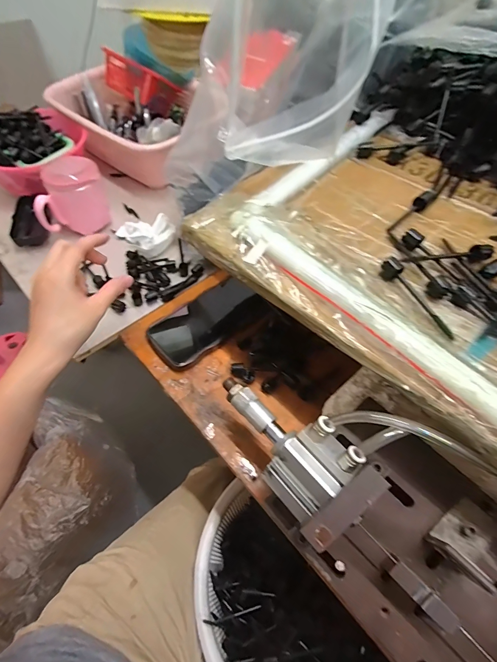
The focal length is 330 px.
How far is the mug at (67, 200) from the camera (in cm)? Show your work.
Edges: (78, 156), (78, 234)
Real size ≈ 12.2 cm
Apparent size = 234 − 156 = 78 px
Distance = focal length × real size ÷ apparent size = 330 × 12.2 ÷ 78 = 51.6 cm
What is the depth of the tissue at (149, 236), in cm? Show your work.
Edges: (125, 222), (165, 251)
Real size ≈ 7.5 cm
Apparent size = √((165 − 125)² + (251 − 222)²) = 49 px
Distance = focal length × real size ÷ apparent size = 330 × 7.5 ÷ 49 = 50.5 cm
